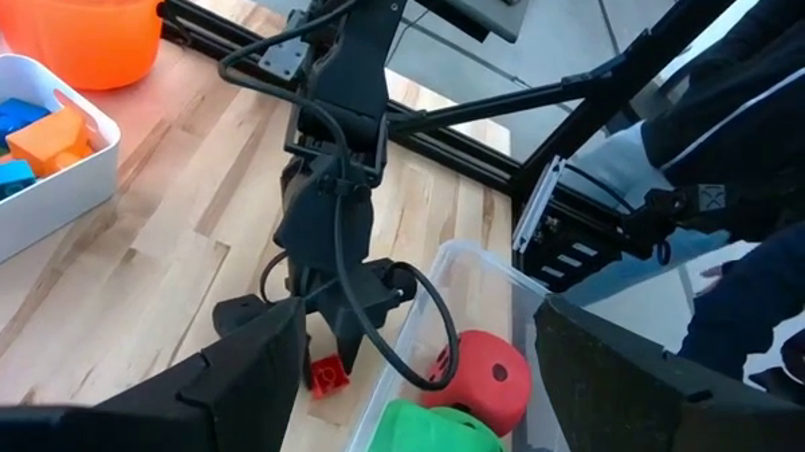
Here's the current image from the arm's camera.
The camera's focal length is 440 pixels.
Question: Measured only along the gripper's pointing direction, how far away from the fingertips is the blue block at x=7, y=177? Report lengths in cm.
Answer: The blue block at x=7, y=177: 25.0 centimeters.

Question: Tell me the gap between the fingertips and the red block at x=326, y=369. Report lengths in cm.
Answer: 33.7 centimeters in a straight line.

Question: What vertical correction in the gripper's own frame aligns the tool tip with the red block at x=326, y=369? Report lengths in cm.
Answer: Shift 20.9 centimeters down.

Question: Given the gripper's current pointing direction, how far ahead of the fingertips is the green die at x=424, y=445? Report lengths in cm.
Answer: 13.0 centimeters from the fingertips.

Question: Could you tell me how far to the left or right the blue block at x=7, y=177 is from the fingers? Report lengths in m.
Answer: Approximately 0.316 meters to the left.

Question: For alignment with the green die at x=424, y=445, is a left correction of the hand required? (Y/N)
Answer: N

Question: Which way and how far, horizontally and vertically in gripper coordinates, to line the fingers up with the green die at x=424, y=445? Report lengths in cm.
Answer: Move 2.0 centimeters to the right and 17.6 centimeters down.

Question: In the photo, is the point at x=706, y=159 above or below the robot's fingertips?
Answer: In the photo, the point at x=706, y=159 is above the robot's fingertips.

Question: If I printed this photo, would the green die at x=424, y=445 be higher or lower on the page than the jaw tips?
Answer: The green die at x=424, y=445 is lower in the photo.

